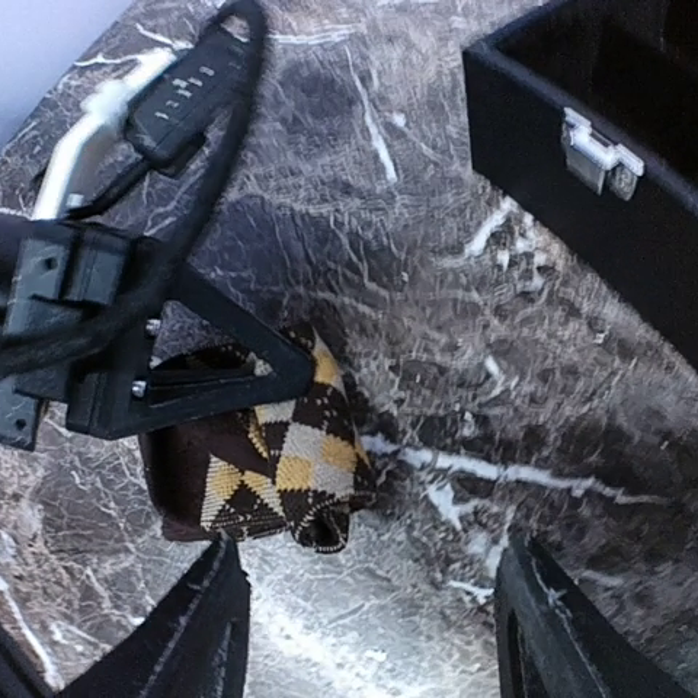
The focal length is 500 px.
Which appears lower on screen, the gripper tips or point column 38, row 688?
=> point column 38, row 688
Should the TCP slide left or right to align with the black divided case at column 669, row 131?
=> right
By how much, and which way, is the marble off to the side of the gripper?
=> 5.9 centimetres to the right
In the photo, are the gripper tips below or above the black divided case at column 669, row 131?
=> below
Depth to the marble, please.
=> 18.6 centimetres
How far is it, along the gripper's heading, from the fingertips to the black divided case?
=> 15.3 centimetres
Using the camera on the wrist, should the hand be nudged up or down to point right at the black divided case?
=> up
